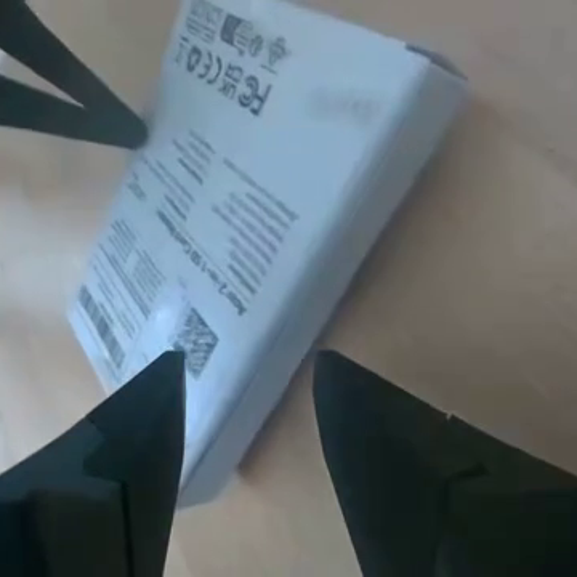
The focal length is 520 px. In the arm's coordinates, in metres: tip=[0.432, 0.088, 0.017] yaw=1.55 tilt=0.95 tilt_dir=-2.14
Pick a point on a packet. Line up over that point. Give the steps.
Packet: pixel (236, 457)
Where the gripper would land: (273, 375)
Gap right in the picture ≈ -0.020 m
Gap up in the picture ≈ -0.022 m
Picture right, in the arm's axes = (cos(yaw), sin(yaw)) = (cos(1.55), sin(1.55)) = (0.021, 1.000)
Picture up, in the arm's axes = (-sin(yaw), cos(yaw)) = (-1.000, 0.021)
Move = gap right · picture right + gap up · picture up = -0.020 · (0.021, 1.000) + (-0.022) · (-1.000, 0.021) = (0.022, -0.020) m
New position = tip + move = (0.432, 0.088) + (0.022, -0.020) = (0.454, 0.068) m
Distance to move = √(0.022² + (-0.020)²) = 0.030 m
Lined up already (within 0.02 m)? 0.030 ≥ 0.02, so no
